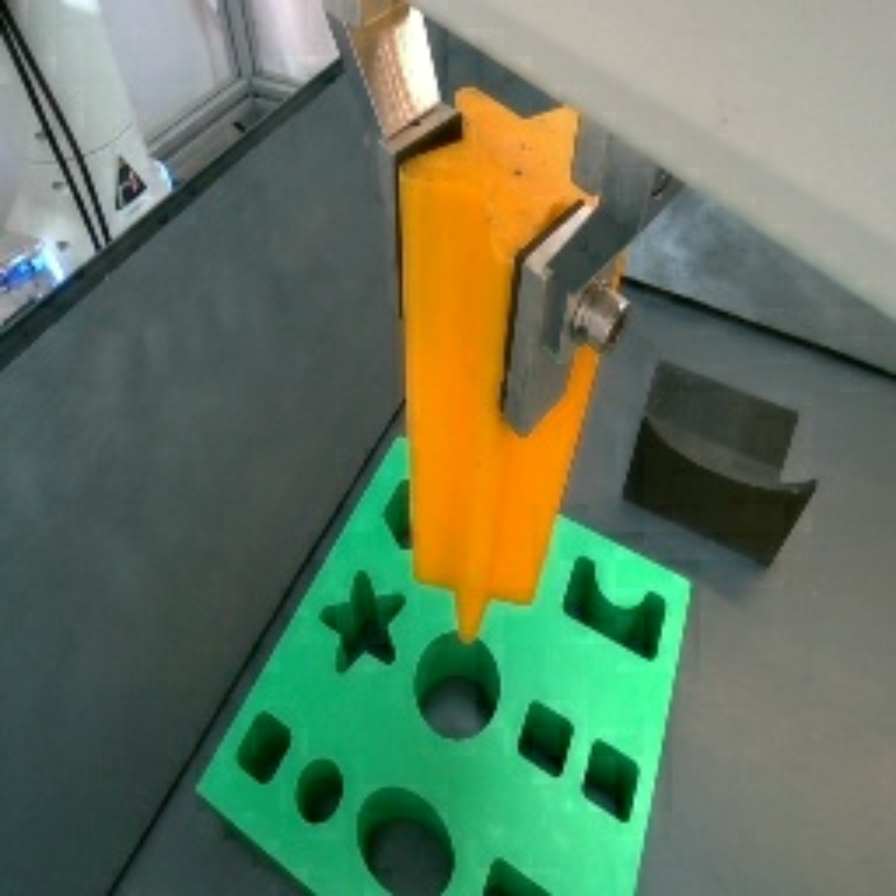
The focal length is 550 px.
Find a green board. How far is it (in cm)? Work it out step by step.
Location: (337, 743)
Opposite edges: (288, 630), (648, 810)
Size in the image = sqrt((648 - 288)^2 + (810 - 630)^2) = 402 px
Real size ≈ 22.8 cm
Depth = focal length * real size / size in the image = 550 * 22.8 / 402 = 31.2 cm
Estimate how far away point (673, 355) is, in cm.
55.6
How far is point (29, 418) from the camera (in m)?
0.326
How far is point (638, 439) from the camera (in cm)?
42.6
